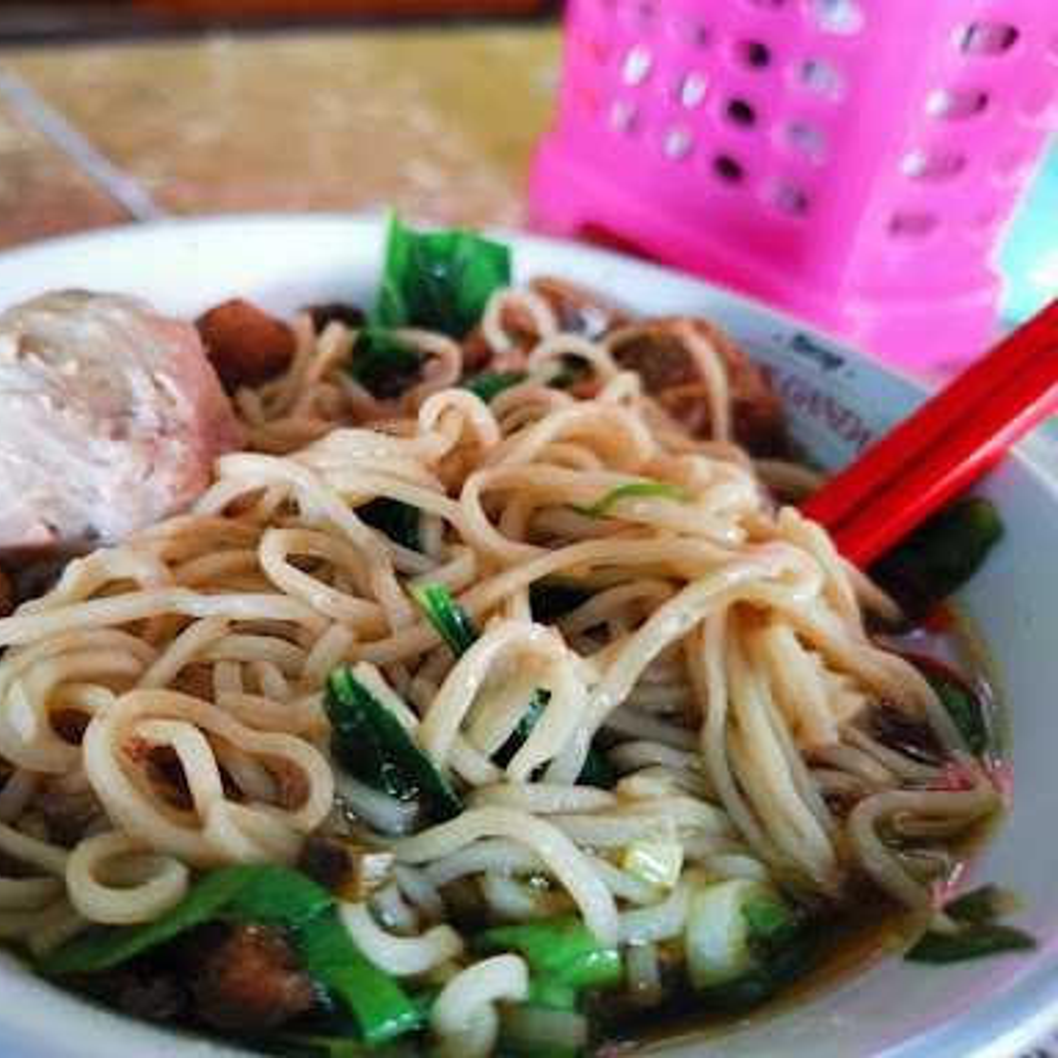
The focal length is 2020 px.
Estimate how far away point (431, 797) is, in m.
0.257
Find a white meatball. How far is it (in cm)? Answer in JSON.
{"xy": [48, 433], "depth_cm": 27.6}
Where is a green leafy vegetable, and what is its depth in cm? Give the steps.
Pixel: (265, 910)
Endpoints: (39, 960), (414, 1004)
Apparent span = sqrt((414 - 39)**2 + (1004 - 960)**2) = 378 px
Physical span ~ 4.4 cm
Distance from the camera = focal length * physical span / apparent span = 2020 * 4.4 / 378 = 23.5 cm
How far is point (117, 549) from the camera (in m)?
0.277
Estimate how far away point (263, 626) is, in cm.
27.6
